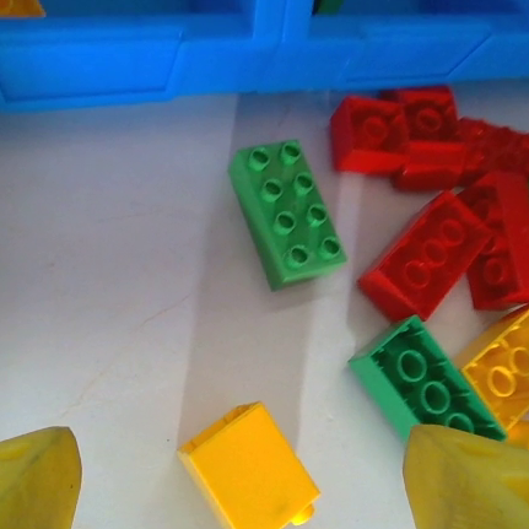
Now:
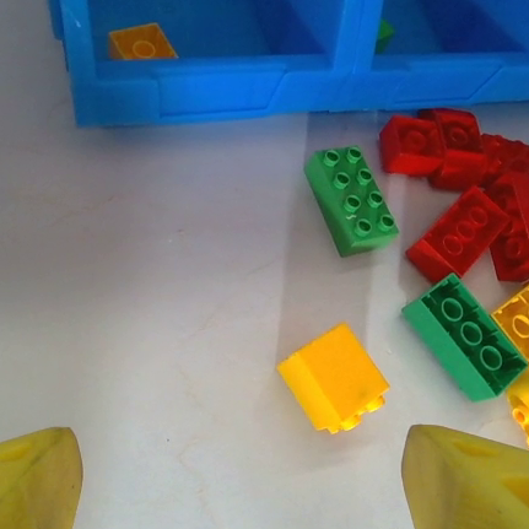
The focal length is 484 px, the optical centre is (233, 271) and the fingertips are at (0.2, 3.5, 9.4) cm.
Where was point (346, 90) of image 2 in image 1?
[279, 63]
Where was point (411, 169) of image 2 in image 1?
[369, 168]
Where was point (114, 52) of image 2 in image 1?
out of view
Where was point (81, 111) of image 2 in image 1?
out of view
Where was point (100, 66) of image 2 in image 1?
out of view
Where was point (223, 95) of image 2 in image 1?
[99, 72]
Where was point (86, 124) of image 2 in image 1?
out of view
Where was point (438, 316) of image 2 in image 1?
[393, 377]
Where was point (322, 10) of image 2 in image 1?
out of view
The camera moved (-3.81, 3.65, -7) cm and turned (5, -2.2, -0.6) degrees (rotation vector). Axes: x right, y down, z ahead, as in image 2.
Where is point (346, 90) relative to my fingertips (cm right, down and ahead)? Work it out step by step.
Same point in image 1: (279, 63)
Lens distortion: small
With the camera's turn undone = (279, 63) rotated by (-5, 2.2, 0.6) degrees = (298, 111)
Shift in x = 298 - 346 = -48 px
Pixels from centre = 298 - 233 = 65 px
Depth = (focal length * move right - pixels from centre * move ahead) / shift = (484 * (-3.81) - 65 * (-7)) / (-48) = (-1844.04 - (-455)) / (-48) = -1389.04 / (-48) = 28.9 cm
Right of the camera ≈ 6.8 cm
Down from the camera ≈ -10.9 cm
Offset = (right, down, depth) - fingertips = (6.8, -10.9, 28.9) - (0.2, 3.5, 9.4) = (6.6, -14.4, 19.5) cm
Between the fingers? no
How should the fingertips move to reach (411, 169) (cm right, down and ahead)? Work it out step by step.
Same point in image 1: (369, 168)
Lens distortion: small
With the camera's turn undone = (369, 168) rotated by (-5, 2.2, 0.6) degrees = (388, 212)
Shift in y = 212 - 169 = 43 px
Pixels from centre = 212 - 271 = -59 px
Depth = (focal length * move down - pixels from centre * move ahead) / shift = (484 * 3.65 - (-59) * (-7)) / 43 = (1766.6 - 413) / 43 = 1353.6 / 43 = 31.5 cm
Right of the camera = (x - centre x) * depth / focal length = (411 - 233) * 31.5 / 484 = 11.6 cm
Down from the camera = (y - centre y) * depth / focal length = (169 - 271) * 31.5 / 484 = -6.6 cm
Offset = (right, down, depth) - fingertips = (11.6, -6.6, 31.5) - (0.2, 3.5, 9.4) = (11.4, -10.1, 22.1) cm
Between the fingers? no
